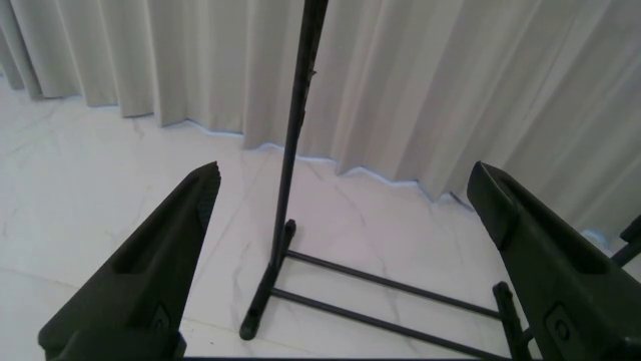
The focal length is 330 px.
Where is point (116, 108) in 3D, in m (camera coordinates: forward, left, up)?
(1.411, 0.888, 0.326)

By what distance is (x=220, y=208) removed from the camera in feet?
3.609

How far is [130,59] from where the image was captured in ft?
4.148

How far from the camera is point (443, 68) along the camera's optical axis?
1.103 metres

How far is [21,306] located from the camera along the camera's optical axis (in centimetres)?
74.2

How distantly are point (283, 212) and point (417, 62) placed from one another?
2.409ft

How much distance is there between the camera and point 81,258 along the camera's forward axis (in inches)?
33.87

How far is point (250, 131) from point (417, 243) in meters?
0.776

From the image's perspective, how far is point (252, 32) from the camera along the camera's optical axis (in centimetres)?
110.8

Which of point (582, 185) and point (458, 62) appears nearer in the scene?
point (458, 62)

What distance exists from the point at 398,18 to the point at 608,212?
3.674ft

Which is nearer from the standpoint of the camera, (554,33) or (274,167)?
(554,33)

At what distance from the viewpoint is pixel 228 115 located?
4.483 feet

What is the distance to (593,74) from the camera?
104.5 centimetres

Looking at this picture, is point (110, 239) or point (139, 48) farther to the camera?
point (139, 48)

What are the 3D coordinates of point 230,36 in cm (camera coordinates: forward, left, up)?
(116.7, 31.9, 52.9)

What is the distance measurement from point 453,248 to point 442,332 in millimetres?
355

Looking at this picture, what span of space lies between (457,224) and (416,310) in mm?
477

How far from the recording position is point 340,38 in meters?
1.110

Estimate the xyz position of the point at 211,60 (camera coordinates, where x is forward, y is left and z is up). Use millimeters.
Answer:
(1222, 406, 462)

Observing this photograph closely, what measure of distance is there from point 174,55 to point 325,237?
902 millimetres

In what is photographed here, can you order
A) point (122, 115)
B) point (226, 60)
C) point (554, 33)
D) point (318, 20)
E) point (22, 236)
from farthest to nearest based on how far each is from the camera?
point (122, 115) → point (226, 60) → point (554, 33) → point (22, 236) → point (318, 20)

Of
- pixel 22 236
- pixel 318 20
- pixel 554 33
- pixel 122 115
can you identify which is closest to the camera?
pixel 318 20
